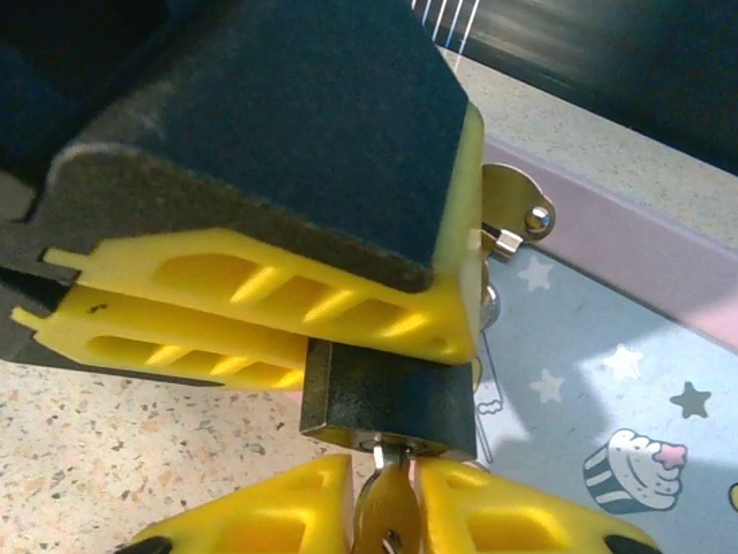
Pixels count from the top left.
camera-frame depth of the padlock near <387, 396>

About 8.0 cm.

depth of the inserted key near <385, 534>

About 7.7 cm.

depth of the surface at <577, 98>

About 55.9 cm.

